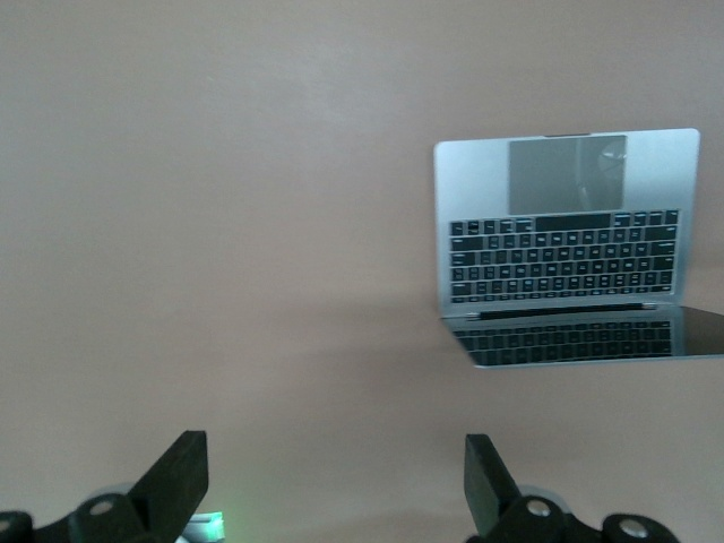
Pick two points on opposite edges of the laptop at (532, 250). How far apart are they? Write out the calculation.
Actual size ≈ 30.2 cm
Opposite edges: (438, 256), (689, 242)
Apparent size = √((689 - 438)² + (256 - 242)²) = 251 px
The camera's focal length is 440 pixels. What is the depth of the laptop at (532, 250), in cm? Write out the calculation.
Distance = focal length × actual size / apparent size = 440 × 30.2 / 251 = 52.9 cm
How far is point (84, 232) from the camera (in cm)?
53.0
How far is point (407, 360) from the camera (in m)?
0.562
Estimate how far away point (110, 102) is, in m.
0.498
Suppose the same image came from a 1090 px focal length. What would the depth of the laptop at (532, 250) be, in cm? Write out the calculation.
Distance = focal length × actual size / apparent size = 1090 × 30.2 / 251 = 131.1 cm
